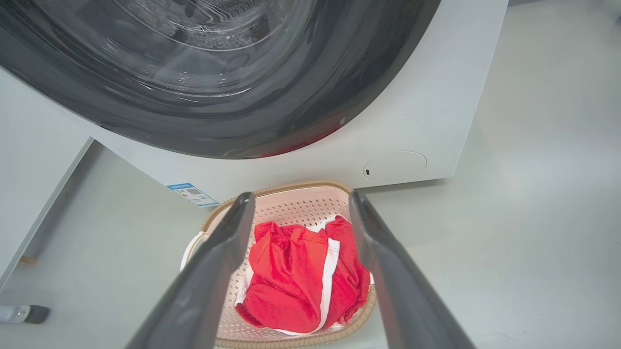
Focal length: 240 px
Input: Quick one: depth of the point at <514, 24>? No need to be exact.
Output: ~25 inches.
Input: Please estimate how far the point at <123, 100> lies from the point at <514, 24>. No need to be exact.
Output: ~38 inches.
Input: Estimate depth: the point at <393, 102>. No need to be exact.
Output: ~12 inches.
Input: How far is the point at <393, 102> to the point at <49, 39>? No need to be exact.
Output: ~17 inches.
